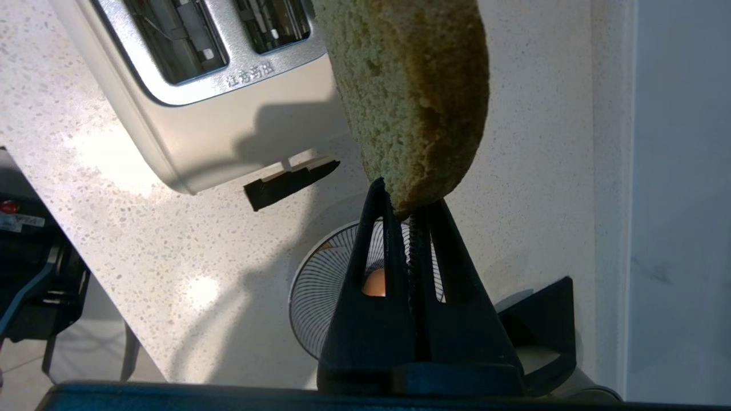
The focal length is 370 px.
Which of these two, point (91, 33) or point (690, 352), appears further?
point (690, 352)

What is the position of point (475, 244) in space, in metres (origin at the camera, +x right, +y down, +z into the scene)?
(0.139, 0.049, 0.484)

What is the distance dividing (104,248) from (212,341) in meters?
0.138

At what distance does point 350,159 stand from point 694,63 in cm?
36.7

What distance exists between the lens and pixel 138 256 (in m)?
0.334

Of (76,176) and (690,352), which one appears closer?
(76,176)

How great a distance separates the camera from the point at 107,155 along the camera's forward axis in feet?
0.988

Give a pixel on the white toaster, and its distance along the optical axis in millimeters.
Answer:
(228, 125), 179 millimeters

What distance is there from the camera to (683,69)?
0.392 meters

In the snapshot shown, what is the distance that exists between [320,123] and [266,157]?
3.4cm

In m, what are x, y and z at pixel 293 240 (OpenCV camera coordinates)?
(-0.077, 0.034, 0.384)

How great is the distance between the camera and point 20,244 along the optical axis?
0.797 m

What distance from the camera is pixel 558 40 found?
0.427 m

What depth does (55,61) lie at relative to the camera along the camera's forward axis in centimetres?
27.2

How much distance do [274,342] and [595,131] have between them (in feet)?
1.576

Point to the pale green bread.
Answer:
(412,86)

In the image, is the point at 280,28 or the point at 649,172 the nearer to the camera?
the point at 280,28

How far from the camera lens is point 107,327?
2.931 ft

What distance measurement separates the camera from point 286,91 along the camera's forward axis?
184 mm
